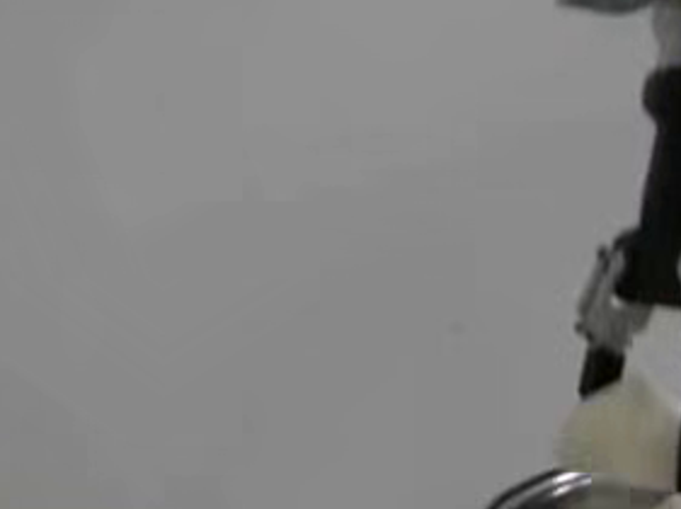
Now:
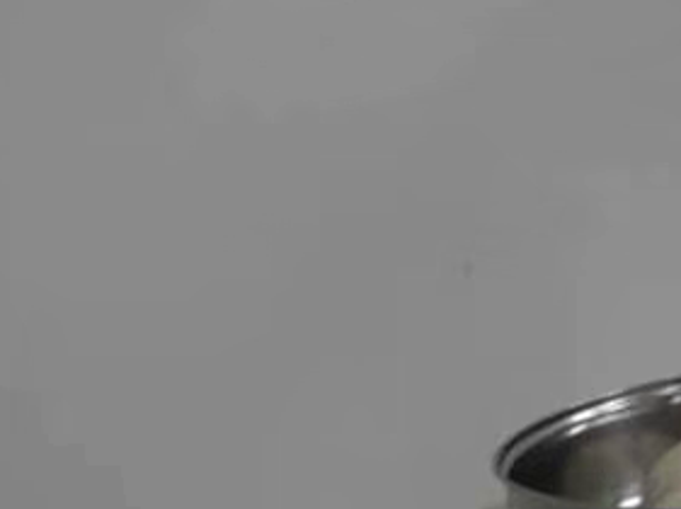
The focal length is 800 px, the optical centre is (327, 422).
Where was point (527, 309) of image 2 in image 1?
[514, 371]
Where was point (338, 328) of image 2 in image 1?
[332, 386]
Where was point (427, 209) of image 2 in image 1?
[420, 274]
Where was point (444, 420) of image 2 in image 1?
[434, 477]
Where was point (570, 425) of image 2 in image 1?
[555, 486]
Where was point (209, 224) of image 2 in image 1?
[209, 284]
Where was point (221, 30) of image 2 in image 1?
[226, 102]
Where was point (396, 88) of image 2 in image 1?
[391, 160]
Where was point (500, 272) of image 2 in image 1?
[489, 335]
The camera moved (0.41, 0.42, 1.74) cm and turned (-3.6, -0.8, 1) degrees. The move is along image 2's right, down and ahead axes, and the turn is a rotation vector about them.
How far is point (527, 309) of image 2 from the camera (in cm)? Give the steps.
In image 1: (514, 371)
Lens distortion: small
Without the rotation = (514, 371) rotated by (3.6, 0.8, -1) degrees = (526, 317)
Parallax in y = 317 - 309 = 8 px, too small to triangulate
Depth ~ 67.9 cm
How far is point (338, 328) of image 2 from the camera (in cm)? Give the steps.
In image 1: (332, 386)
Lens distortion: small
Without the rotation = (332, 386) rotated by (3.6, 0.8, -1) degrees = (342, 335)
Parallax in y = 335 - 328 = 7 px, too small to triangulate
Depth ~ 67.0 cm
